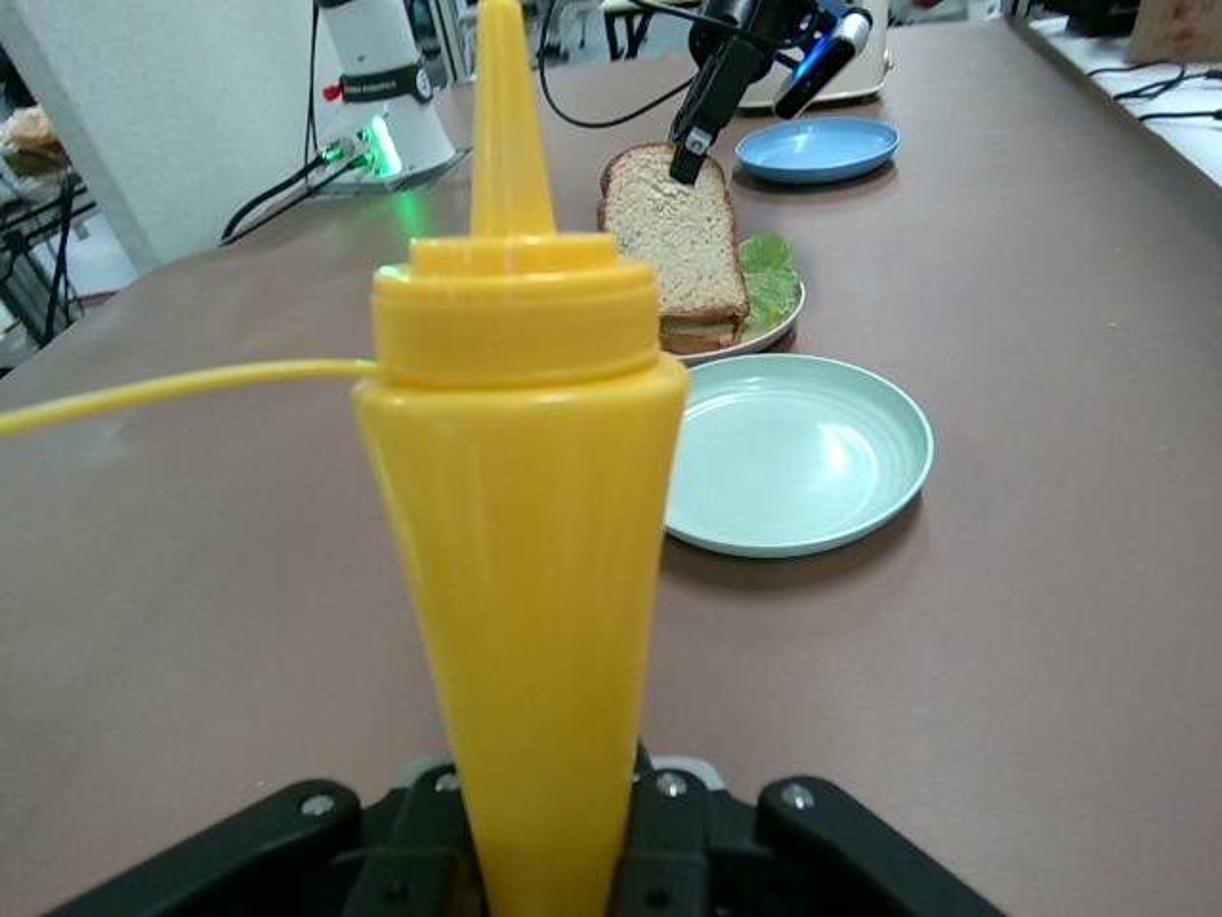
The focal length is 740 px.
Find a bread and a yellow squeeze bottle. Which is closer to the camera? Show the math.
Bread: at (680, 228), depth ≈ 60.6 cm
Yellow squeeze bottle: at (520, 419), depth ≈ 8.4 cm
Compare the depths: 8.4 < 60.6
Closer: yellow squeeze bottle
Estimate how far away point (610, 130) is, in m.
1.165
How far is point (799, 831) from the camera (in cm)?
10.4
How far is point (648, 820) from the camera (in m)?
0.108
